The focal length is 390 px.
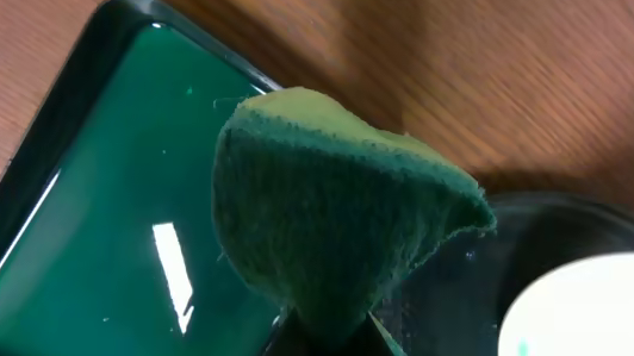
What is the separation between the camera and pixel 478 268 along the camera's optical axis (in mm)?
276

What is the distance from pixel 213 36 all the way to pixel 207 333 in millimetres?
200

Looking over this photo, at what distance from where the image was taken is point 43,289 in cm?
25.6

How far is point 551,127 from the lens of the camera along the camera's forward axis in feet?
0.89

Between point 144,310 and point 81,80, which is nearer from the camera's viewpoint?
point 81,80

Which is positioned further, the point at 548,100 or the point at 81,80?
the point at 548,100

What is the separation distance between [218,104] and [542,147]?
0.23 meters

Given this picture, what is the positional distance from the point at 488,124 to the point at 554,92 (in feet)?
0.17

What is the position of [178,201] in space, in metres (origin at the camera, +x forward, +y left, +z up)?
(0.253, 0.090, -0.016)

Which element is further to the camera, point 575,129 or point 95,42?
point 575,129

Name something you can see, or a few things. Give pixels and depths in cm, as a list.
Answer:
- green cloth [325,225]: 7.7 cm

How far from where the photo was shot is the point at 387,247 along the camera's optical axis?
0.08 meters

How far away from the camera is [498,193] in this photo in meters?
0.28

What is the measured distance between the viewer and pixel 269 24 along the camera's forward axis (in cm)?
24.1

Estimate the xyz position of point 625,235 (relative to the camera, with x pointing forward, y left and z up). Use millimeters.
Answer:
(289, -239, -44)

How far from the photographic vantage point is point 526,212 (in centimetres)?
27.6

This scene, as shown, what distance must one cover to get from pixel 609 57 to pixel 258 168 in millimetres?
295

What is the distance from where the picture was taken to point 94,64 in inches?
8.98
